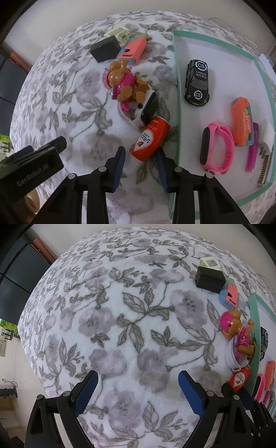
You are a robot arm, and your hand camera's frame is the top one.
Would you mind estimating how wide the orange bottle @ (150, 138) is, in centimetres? 2.3
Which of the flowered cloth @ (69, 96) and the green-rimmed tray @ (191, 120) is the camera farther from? flowered cloth
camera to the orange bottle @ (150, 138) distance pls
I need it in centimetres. 11.2
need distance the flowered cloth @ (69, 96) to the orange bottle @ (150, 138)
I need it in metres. 0.181
